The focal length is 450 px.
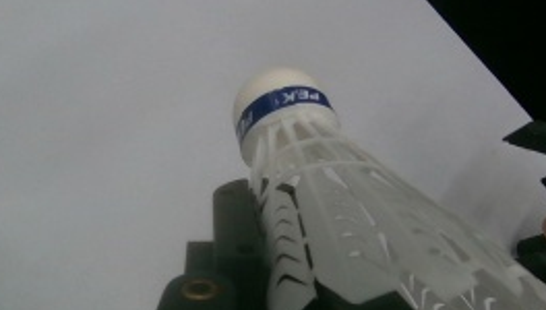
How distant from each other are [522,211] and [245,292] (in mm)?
456

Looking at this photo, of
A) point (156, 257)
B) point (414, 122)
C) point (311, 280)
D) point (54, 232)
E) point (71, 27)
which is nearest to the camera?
point (311, 280)

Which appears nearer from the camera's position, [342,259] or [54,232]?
[342,259]

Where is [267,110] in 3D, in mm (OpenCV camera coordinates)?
(-2, -10, 110)

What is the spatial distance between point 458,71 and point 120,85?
0.351 metres

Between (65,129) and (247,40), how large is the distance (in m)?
0.177

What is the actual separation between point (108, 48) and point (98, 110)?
0.178ft

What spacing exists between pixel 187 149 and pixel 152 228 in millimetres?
67

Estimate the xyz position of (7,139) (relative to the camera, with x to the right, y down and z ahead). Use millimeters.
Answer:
(-175, -11, 276)

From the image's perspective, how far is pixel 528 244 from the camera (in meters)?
0.413

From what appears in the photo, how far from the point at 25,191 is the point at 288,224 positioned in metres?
0.244

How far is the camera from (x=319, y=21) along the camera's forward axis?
0.445 meters

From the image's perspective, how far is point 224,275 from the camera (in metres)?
0.076

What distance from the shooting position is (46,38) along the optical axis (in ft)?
1.034

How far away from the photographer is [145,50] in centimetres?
34.9

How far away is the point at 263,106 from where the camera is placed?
0.111 m

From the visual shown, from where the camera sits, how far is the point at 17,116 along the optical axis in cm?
28.4

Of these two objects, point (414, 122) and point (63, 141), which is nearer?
point (63, 141)

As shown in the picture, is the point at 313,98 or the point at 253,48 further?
the point at 253,48

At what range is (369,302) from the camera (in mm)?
69

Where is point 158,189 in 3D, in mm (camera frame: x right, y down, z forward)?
(-81, 24, 310)

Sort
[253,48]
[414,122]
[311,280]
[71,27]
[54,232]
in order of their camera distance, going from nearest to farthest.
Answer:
[311,280]
[54,232]
[71,27]
[253,48]
[414,122]

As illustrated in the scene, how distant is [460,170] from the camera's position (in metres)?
0.447
